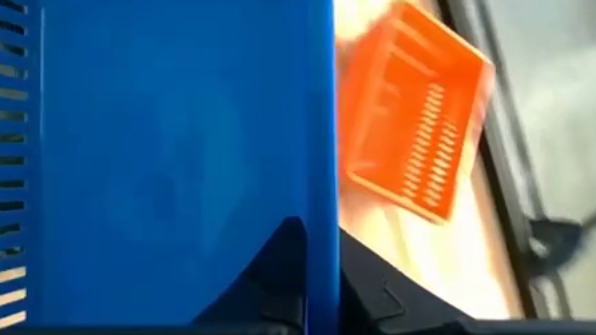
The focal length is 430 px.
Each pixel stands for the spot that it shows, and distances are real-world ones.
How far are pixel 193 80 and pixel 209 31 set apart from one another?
0.069ft

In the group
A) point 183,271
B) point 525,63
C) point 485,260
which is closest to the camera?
point 183,271

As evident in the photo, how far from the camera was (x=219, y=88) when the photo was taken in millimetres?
172

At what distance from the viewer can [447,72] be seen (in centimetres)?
41.7

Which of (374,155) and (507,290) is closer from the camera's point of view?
(374,155)

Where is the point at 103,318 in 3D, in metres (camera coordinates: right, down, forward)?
(-0.080, 0.062, 0.172)

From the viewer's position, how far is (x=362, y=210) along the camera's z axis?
0.390m

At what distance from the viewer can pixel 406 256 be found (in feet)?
1.351

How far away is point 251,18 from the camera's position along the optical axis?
0.171 meters

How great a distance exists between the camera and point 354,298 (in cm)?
6.9

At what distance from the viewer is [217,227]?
16.9 cm

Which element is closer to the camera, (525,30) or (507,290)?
(507,290)

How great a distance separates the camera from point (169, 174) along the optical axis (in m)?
0.173

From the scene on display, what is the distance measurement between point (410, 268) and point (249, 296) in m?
0.374

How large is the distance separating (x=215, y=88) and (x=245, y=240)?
62 mm

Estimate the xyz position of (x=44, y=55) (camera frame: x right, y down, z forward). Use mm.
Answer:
(-110, -49, 180)

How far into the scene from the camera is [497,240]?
47.8 centimetres

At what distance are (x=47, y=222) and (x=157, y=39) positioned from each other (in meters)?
0.090

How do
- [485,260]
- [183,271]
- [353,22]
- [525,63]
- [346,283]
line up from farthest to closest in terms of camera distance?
[525,63]
[485,260]
[353,22]
[183,271]
[346,283]

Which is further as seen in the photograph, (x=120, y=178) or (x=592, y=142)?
(x=592, y=142)

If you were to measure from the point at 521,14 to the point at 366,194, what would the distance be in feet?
5.832

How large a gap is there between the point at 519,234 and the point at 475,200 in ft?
0.236

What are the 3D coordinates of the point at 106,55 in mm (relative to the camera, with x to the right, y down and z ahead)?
(-81, -47, 177)
